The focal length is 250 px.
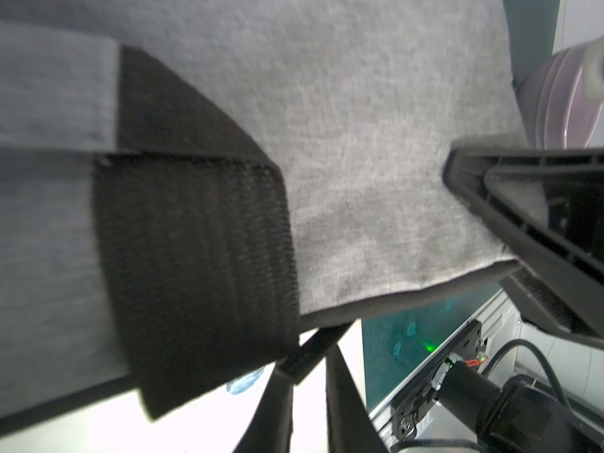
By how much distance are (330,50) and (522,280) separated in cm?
11.4

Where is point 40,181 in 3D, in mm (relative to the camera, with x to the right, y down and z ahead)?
(-57, -9, 57)

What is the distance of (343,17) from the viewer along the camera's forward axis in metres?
0.09

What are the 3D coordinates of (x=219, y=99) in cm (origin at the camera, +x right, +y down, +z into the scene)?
(-2.4, -3.5, 7.5)

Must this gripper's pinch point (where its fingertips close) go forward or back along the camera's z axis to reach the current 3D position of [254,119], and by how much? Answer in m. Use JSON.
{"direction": "back", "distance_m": 0.018}

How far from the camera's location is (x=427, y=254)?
0.299ft

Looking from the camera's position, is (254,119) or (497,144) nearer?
(254,119)

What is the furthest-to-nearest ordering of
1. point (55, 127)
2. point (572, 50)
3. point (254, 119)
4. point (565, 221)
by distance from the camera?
point (572, 50) → point (565, 221) → point (254, 119) → point (55, 127)

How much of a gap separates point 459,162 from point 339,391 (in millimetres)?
88

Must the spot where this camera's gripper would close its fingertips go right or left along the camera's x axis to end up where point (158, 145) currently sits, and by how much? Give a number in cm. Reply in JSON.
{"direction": "left", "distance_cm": 3.6}

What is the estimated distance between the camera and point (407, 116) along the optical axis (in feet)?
0.31

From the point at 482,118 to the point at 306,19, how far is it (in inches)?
3.21

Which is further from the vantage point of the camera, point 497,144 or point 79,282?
point 497,144

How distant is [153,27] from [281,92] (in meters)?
0.04

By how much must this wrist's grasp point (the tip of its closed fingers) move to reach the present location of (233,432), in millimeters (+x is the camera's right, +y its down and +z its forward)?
(-51, 85, 84)

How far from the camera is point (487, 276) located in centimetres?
9.3

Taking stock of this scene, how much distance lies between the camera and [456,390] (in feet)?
1.08

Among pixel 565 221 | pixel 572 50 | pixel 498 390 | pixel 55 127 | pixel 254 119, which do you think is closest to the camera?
pixel 55 127

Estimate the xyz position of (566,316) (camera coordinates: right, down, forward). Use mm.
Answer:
(105, 33, 98)

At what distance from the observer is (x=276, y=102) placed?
0.08m

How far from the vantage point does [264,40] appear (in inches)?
3.14

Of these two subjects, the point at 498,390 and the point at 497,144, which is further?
the point at 498,390

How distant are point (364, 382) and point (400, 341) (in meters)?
0.06

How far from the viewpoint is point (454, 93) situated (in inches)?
3.96

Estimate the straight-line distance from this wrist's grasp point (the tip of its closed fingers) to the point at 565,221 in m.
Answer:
0.12

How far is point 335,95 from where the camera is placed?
84 millimetres

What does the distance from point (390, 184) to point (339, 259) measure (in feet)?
0.11
